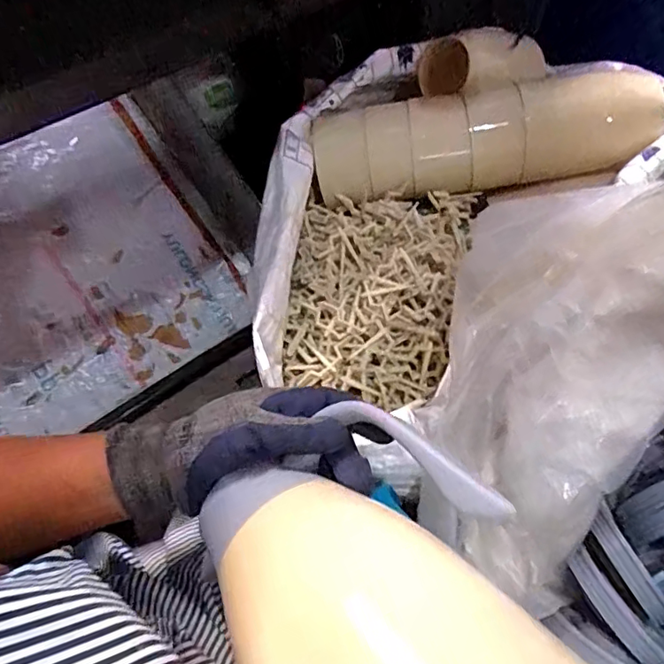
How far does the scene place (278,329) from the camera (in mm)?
643

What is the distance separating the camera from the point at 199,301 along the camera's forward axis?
97.5 centimetres

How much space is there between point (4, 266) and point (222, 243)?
372 millimetres

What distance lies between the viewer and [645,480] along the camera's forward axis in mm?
678

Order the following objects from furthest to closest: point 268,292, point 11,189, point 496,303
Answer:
1. point 11,189
2. point 268,292
3. point 496,303

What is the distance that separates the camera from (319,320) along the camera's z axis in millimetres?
678

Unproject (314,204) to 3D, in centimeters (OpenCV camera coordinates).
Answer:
(-2.7, -19.8, 83.2)

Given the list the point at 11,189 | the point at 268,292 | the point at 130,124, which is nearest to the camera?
the point at 268,292

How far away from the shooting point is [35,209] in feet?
3.023

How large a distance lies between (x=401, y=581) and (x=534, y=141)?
2.211 feet

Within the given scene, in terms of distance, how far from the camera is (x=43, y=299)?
89.1 cm

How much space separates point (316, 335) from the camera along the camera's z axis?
2.293ft

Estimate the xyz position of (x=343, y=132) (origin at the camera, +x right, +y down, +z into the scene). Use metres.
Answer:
(0.018, -0.296, 0.794)

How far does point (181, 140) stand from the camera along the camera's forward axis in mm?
1090

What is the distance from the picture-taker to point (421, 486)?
604 mm

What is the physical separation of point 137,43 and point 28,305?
0.481 meters

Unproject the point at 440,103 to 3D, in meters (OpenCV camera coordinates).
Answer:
(0.157, -0.331, 0.777)

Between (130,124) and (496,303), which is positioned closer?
(496,303)

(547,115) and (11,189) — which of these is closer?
(547,115)

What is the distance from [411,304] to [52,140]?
76.1 cm

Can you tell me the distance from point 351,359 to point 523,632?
43.2 centimetres

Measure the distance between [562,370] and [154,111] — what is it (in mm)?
884

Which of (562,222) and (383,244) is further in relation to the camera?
(383,244)
